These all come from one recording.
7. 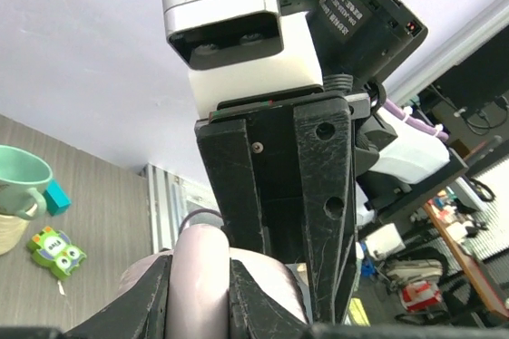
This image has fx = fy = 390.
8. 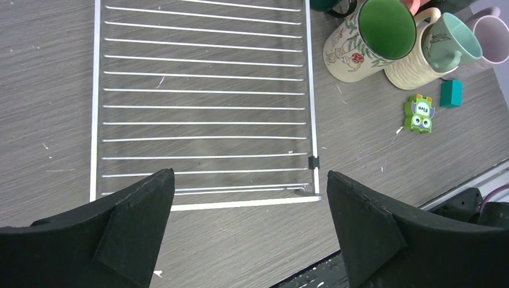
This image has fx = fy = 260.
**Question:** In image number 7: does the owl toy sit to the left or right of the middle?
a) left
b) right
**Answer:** a)

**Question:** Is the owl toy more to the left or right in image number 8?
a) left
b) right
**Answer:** b)

